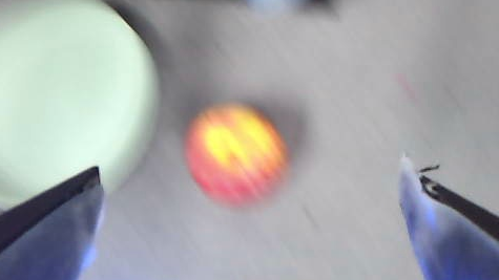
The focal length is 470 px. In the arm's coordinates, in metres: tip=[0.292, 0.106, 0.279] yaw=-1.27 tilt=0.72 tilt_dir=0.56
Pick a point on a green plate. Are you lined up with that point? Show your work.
Green plate: pixel (49, 98)
Going straight down, the gripper lands at: (323, 223)
Offset right in the image ≈ -0.254 m
Offset up in the image ≈ 0.115 m
Image right, in the arm's axes = (cos(yaw), sin(yaw)) = (cos(-1.27), sin(-1.27)) = (0.296, -0.955)
Image up, in the arm's axes = (-sin(yaw), cos(yaw)) = (0.955, 0.296)
Move = offset right · image right + offset up · image up = -0.254 · (0.296, -0.955) + 0.115 · (0.955, 0.296) = (0.035, 0.277) m
Goal = tip + move = (0.292, 0.106) + (0.035, 0.277) = (0.327, 0.383) m
Length of the move = √(0.035² + 0.277²) = 0.279 m
Lined up (within 0.02 m)? 0.279 ≥ 0.02, so no
